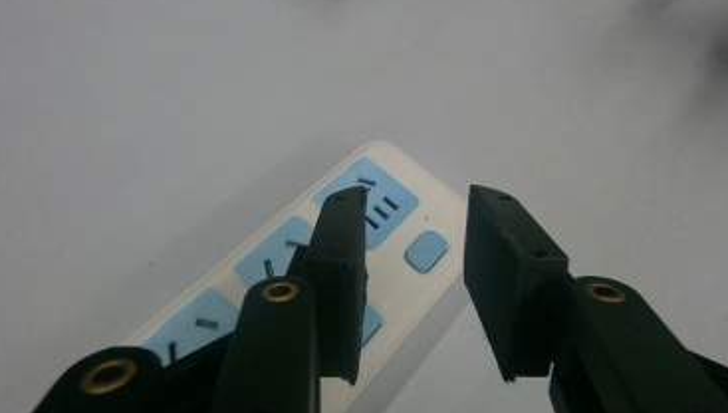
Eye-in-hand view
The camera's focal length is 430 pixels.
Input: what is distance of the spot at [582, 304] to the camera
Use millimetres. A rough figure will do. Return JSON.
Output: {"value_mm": 66}
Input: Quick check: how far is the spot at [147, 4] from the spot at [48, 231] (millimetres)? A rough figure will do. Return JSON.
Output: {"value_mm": 156}
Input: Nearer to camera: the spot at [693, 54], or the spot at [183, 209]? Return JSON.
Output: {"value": "spot at [183, 209]"}
